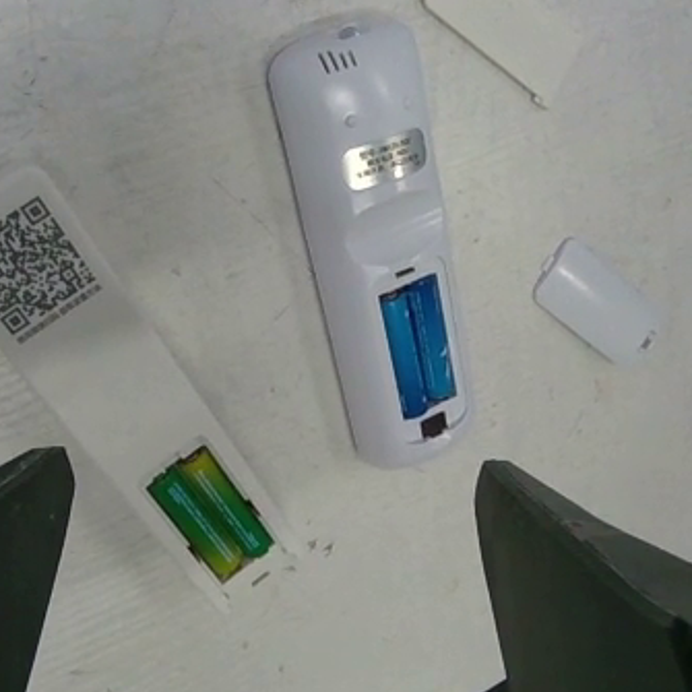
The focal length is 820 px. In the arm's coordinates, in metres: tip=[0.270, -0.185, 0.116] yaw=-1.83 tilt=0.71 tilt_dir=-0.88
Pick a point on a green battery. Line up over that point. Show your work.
Green battery: at (215, 490)
Spot straight below the gripper: (146, 355)
Error right in the image ≈ 0.019 m
Error up in the image ≈ -0.046 m
Image right, in the arm's axes = (cos(yaw), sin(yaw)) = (cos(-1.83), sin(-1.83)) = (-0.256, -0.967)
Image up, in the arm's axes = (-sin(yaw), cos(yaw)) = (0.967, -0.256)
Move = error right × image right + error up × image up = 0.019 × (-0.256, -0.967) + (-0.046) × (0.967, -0.256) = (-0.049, -0.007) m
Goal = tip + move = (0.270, -0.185) + (-0.049, -0.007) = (0.221, -0.192) m
Length of the move = √((-0.049)² + (-0.007)²) = 0.049 m
Lined up before the move (within 0.02 m)? 0.049 ≥ 0.02, so no
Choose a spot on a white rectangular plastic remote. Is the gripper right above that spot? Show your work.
White rectangular plastic remote: at (346, 83)
Spot straight below the gripper: (146, 355)
Error right in the image ≈ 0.058 m
Error up in the image ≈ 0.069 m
Image right, in the arm's axes = (cos(yaw), sin(yaw)) = (cos(-1.83), sin(-1.83)) = (-0.256, -0.967)
Image up, in the arm's axes = (-sin(yaw), cos(yaw)) = (0.967, -0.256)
Move = error right × image right + error up × image up = 0.058 × (-0.256, -0.967) + 0.069 × (0.967, -0.256) = (0.052, -0.074) m
Goal = tip + move = (0.270, -0.185) + (0.052, -0.074) = (0.322, -0.259) m
Length of the move = √(0.052² + (-0.074)²) = 0.090 m
Lined up (within 0.02 m)? 0.090 ≥ 0.02, so no
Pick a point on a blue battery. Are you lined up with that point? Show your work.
Blue battery: at (395, 310)
Spot straight below the gripper: (146, 355)
Error right in the image ≈ 0.079 m
Error up in the image ≈ 0.003 m
Image right, in the arm's axes = (cos(yaw), sin(yaw)) = (cos(-1.83), sin(-1.83)) = (-0.256, -0.967)
Image up, in the arm's axes = (-sin(yaw), cos(yaw)) = (0.967, -0.256)
Move = error right × image right + error up × image up = 0.079 × (-0.256, -0.967) + 0.003 × (0.967, -0.256) = (-0.017, -0.077) m
Goal = tip + move = (0.270, -0.185) + (-0.017, -0.077) = (0.253, -0.262) m
Length of the move = √((-0.017)² + (-0.077)²) = 0.079 m
Lined up (within 0.02 m)? 0.079 ≥ 0.02, so no
